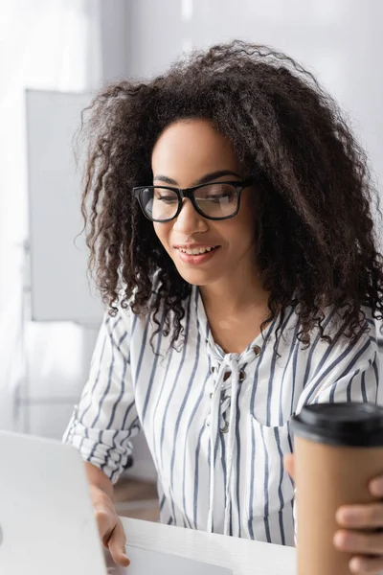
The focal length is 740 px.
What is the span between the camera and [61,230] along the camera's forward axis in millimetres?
2973

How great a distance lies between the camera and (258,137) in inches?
45.8

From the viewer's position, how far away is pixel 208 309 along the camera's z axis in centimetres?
136

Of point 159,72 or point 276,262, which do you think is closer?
point 276,262

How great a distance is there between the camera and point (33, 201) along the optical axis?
2.90 meters

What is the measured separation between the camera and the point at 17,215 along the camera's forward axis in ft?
10.5

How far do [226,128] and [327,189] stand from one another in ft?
0.61

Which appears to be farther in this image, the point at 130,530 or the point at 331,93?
the point at 331,93

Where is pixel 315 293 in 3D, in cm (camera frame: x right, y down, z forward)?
(21, 1, 123)

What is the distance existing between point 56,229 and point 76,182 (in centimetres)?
21

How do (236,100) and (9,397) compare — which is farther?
(9,397)

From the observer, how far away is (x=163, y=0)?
3.52 m

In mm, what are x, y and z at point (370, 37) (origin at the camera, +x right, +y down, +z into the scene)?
(700, -978, 2910)

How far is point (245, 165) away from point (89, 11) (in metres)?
2.59

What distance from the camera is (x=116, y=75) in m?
3.59

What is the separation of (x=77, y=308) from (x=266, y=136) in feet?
6.53

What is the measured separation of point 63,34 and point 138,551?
286 centimetres

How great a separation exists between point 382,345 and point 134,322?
1477 mm

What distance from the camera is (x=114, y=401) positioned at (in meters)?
1.38

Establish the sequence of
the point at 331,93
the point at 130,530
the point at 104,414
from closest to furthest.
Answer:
the point at 130,530 → the point at 104,414 → the point at 331,93

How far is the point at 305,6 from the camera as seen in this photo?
3.10m

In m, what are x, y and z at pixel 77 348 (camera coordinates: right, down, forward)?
(-0.54, 0.29, 3.51)

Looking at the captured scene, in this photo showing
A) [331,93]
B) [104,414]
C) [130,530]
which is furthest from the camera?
[331,93]
